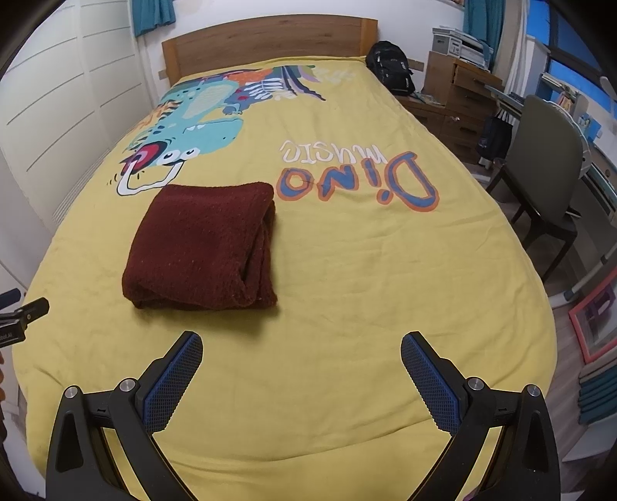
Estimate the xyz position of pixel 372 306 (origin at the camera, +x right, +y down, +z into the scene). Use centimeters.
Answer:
(9.6, 6.1, 32.5)

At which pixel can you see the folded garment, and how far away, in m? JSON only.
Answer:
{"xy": [204, 246], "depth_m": 0.300}

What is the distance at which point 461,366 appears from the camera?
26.2 centimetres

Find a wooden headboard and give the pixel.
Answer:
(266, 42)

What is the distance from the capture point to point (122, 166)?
630 mm

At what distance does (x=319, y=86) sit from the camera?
0.978 m

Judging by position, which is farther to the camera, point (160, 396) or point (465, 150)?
point (465, 150)

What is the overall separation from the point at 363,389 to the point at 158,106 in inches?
64.31

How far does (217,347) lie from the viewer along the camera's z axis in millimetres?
298

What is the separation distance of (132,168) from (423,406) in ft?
3.168

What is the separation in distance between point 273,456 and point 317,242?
325 millimetres

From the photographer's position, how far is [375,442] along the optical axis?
0.218 m

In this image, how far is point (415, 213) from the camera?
424mm

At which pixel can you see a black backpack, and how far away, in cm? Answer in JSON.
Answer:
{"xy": [390, 71], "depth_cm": 112.9}

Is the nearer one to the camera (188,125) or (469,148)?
(188,125)

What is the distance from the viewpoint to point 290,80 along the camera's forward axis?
1.026 meters

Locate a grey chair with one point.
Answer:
[547,162]

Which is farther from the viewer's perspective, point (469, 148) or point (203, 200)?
point (469, 148)

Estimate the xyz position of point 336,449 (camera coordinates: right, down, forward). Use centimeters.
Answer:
(3.8, 22.1, 21.8)

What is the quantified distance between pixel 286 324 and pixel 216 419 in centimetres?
16.4

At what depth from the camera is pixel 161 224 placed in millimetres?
327
